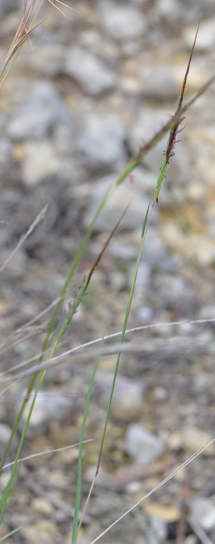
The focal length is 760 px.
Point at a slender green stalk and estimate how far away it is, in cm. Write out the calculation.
Position in the image: (122, 337)
Edge pixels: (96, 474), (148, 206)
Span in pixels = √((148 − 96)² + (474 − 206)²) = 273 px
Real span ≈ 14.0 cm
Distance = focal length × real span / span in pixels = 760 × 14.0 / 273 = 39.0 cm
